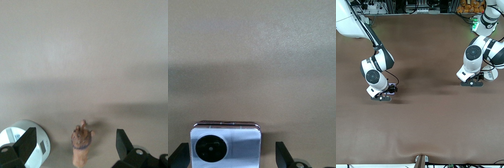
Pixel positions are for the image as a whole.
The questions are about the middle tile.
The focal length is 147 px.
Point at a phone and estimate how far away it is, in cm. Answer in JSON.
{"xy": [226, 151], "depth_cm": 15.2}
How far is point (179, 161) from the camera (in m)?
0.125
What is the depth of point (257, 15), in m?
0.140
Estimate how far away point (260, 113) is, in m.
0.161
